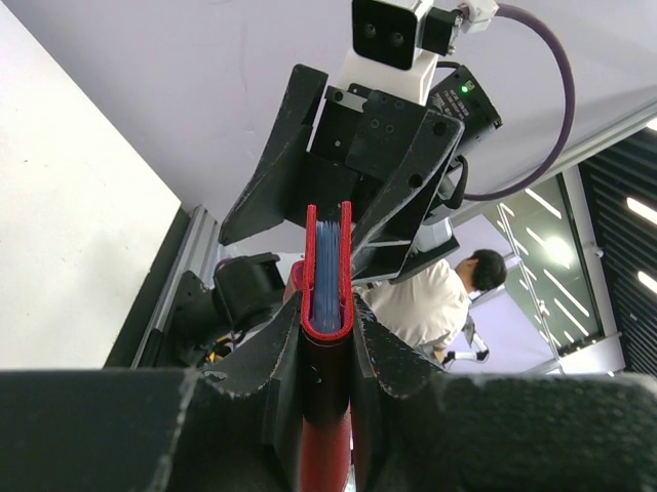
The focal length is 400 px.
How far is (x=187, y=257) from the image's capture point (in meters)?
0.636

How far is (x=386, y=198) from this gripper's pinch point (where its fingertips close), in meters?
0.091

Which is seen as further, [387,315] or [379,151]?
[387,315]

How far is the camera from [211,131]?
71.3cm

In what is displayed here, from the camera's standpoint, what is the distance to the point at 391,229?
249 mm

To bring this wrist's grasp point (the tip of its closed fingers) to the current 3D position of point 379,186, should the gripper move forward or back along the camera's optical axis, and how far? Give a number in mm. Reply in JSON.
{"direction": "forward", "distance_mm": 112}

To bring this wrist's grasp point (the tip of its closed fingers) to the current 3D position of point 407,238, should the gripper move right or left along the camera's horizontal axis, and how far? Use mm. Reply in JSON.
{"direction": "right", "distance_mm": 50}

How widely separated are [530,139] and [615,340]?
447.4 centimetres

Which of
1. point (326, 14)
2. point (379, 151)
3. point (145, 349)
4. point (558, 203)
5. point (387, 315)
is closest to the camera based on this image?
point (379, 151)

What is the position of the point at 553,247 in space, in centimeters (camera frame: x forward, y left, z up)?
(410.1, -228.5, 4.9)

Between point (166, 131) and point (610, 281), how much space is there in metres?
4.654

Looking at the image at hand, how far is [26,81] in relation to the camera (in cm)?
49.8

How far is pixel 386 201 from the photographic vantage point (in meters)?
0.220

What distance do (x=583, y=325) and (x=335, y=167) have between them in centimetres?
483.0

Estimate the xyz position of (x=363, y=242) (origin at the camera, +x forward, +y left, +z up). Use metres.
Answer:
(0.208, -0.017, 0.005)

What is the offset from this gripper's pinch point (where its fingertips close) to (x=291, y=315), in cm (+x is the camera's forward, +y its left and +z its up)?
(-3.5, 1.0, -0.1)

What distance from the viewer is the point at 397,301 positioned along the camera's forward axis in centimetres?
200.3

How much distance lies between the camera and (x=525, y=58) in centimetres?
68.2

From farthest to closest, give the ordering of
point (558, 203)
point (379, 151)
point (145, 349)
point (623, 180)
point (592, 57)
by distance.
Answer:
point (558, 203) → point (623, 180) → point (592, 57) → point (145, 349) → point (379, 151)

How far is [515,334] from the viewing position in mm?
3828

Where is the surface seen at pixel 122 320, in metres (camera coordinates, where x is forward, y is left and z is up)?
(0.447, 0.233, -0.076)

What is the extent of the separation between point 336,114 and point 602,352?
5.060 m

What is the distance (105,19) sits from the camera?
1.974 ft

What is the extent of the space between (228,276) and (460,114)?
31.7cm

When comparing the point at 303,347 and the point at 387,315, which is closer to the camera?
the point at 303,347

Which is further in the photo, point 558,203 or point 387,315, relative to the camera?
point 558,203

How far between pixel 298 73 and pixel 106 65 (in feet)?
1.769
